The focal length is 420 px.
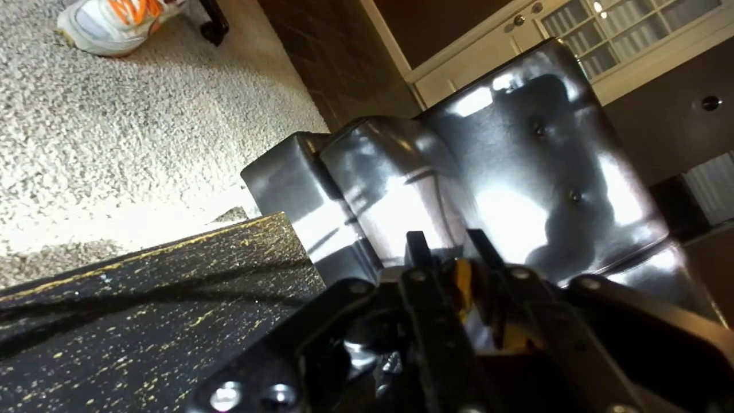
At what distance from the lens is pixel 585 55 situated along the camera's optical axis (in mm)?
3061

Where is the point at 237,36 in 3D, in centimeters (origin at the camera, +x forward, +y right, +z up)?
(125.7, -39.7, 51.7)

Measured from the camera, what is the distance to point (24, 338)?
145mm

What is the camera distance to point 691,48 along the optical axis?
2801mm

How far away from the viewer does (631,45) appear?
295.0 centimetres

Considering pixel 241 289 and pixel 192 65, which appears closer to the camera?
pixel 241 289

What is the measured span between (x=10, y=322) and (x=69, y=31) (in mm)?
796

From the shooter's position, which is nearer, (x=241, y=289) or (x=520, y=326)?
(x=520, y=326)

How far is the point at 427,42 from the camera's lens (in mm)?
3483

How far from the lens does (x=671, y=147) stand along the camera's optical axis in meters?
2.60

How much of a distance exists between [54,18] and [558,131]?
1093mm

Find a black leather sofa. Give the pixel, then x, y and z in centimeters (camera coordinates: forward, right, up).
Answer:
(516, 154), at (110.9, 38.6, 14.5)

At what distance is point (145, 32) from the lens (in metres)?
0.81

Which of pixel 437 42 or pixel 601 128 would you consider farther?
pixel 437 42

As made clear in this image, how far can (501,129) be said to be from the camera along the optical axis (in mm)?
1121

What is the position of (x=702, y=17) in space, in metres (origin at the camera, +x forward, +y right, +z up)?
(2.763, 2.179, 1.261)

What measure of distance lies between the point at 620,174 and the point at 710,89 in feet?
7.48

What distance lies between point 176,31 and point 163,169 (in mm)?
435
